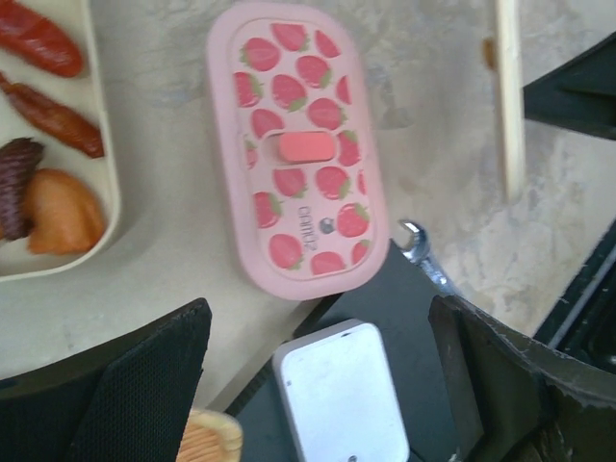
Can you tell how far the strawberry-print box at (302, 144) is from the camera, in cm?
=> About 25.8 centimetres from the camera.
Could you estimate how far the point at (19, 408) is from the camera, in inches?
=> Looks like 2.6 inches.
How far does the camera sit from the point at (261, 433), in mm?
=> That's 268 millimetres.
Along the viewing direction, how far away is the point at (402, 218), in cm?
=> It's about 34.0 centimetres away.
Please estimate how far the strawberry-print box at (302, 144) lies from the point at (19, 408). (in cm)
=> My estimate is 21.3 centimetres.
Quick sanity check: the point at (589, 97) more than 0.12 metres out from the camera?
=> yes
